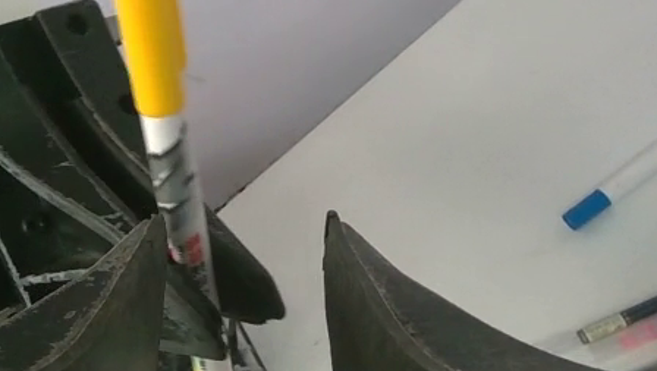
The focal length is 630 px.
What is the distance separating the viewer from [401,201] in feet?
1.971

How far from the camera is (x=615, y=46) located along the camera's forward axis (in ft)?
1.933

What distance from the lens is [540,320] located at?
0.471m

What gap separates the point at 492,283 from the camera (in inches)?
19.93

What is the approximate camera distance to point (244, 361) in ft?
1.870

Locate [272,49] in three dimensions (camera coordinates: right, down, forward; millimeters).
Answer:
(-67, -158, 727)

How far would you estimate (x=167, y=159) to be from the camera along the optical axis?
5.50 inches

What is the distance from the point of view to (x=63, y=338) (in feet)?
0.254

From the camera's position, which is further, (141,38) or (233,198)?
(233,198)

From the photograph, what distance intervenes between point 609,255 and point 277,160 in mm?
370

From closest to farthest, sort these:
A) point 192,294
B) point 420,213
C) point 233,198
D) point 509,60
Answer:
point 192,294
point 420,213
point 509,60
point 233,198

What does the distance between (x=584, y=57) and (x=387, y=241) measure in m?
0.244

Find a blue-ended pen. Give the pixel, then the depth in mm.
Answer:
(651, 159), 500 mm

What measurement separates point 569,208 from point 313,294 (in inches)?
8.97

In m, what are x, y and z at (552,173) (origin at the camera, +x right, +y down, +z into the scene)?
(0.180, -0.010, 0.540)

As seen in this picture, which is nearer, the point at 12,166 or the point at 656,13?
the point at 12,166

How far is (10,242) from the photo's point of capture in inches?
7.20

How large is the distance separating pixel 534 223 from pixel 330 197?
0.207 m
